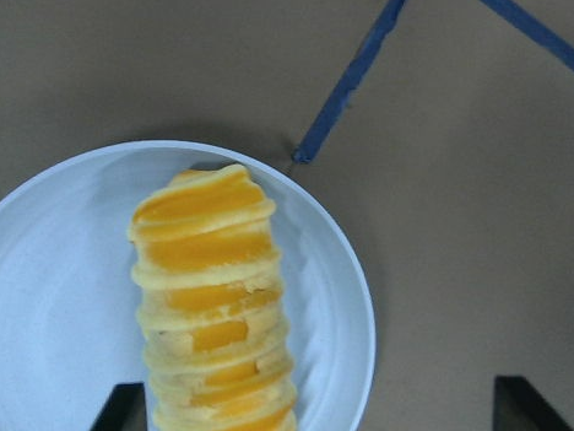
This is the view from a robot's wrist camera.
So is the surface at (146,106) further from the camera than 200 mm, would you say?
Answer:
yes
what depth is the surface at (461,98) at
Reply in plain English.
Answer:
Depth: 297 mm.
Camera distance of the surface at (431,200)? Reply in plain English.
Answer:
Depth: 302 mm.
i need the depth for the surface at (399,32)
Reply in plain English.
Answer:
I'd estimate 285 mm.
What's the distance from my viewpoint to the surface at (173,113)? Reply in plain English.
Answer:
About 270 mm from the camera.
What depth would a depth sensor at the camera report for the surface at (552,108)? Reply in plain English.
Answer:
About 308 mm.
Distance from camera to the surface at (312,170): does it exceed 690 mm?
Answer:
no
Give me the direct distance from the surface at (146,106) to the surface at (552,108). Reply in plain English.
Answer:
It comes to 214 mm.
